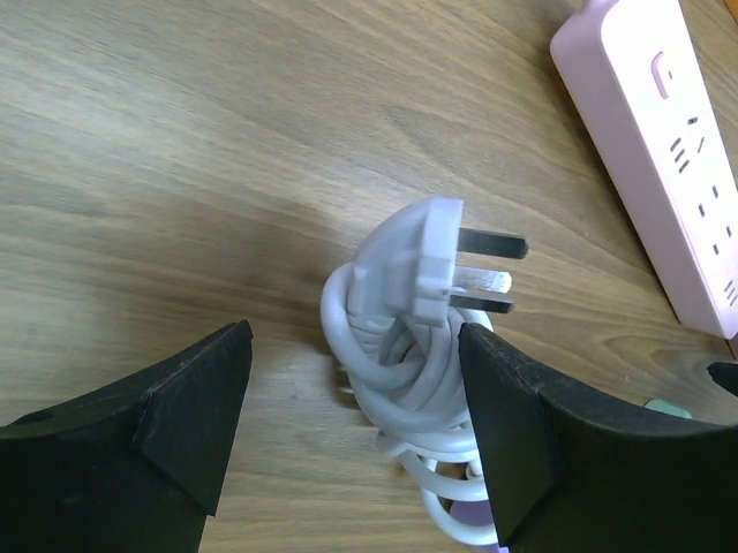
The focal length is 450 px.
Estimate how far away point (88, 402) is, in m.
0.083
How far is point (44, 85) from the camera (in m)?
0.131
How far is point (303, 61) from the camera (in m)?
0.161
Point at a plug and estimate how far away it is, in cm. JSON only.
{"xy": [406, 273], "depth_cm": 12.9}
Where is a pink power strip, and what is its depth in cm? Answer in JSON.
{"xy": [624, 52], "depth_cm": 17.7}
